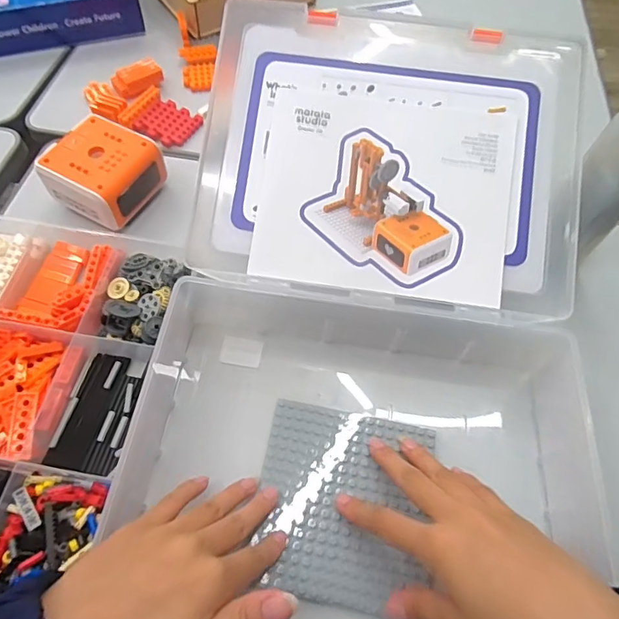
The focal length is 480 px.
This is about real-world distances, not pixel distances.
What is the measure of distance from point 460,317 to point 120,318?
0.276 metres

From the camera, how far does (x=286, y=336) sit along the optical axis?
42.7cm

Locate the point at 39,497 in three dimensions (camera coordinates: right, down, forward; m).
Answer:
(-0.183, 0.126, 0.335)

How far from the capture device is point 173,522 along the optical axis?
0.305m

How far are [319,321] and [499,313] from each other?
14.1 cm

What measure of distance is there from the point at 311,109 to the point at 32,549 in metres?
0.372

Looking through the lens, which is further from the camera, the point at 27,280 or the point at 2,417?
the point at 27,280

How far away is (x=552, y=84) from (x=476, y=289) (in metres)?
0.184

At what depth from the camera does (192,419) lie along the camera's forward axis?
0.401 metres

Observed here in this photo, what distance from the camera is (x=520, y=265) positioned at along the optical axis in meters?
0.385

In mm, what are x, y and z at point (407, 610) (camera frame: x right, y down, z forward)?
(60, 185, 320)

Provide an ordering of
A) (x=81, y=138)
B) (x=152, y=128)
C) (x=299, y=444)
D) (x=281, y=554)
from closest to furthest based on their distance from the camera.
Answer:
(x=281, y=554) < (x=299, y=444) < (x=81, y=138) < (x=152, y=128)

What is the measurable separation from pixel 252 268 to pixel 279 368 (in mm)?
93

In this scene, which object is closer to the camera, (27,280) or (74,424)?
(74,424)

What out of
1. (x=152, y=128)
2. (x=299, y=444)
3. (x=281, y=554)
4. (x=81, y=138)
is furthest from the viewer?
(x=152, y=128)

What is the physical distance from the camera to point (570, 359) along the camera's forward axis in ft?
1.225

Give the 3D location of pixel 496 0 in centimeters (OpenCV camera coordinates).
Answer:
(27.6, -45.5, 68.3)

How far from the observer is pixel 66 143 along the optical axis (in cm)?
44.4

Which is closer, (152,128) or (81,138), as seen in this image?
(81,138)

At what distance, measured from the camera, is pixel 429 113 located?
388 mm

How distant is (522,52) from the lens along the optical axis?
0.389m

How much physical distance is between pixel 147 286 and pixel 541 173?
34.5 cm

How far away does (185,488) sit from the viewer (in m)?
0.336
